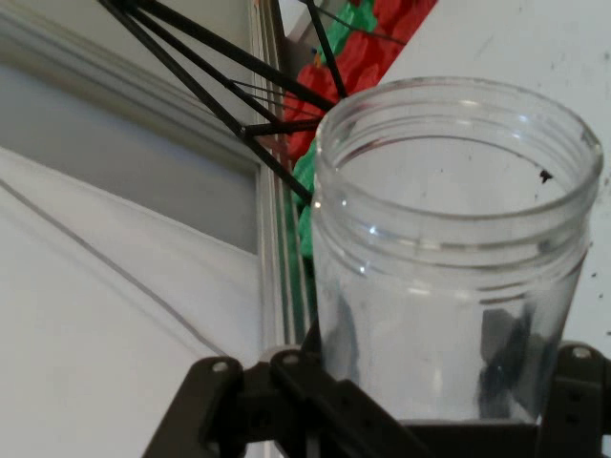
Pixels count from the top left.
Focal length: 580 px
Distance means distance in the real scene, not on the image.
Compute the norm of the vector from point (88,77) to point (79,255).

37.9 cm.

Work out whether point (79,255) or point (153,97) is the more distant one.

Point (153,97).

Work out how far point (88,77) is from the camera's viewpoint.

99.3 cm.

point (104,87) vs point (114,239), which is further away

Point (104,87).

Now find how far point (153,97) is from point (87,98).

11.1 cm.

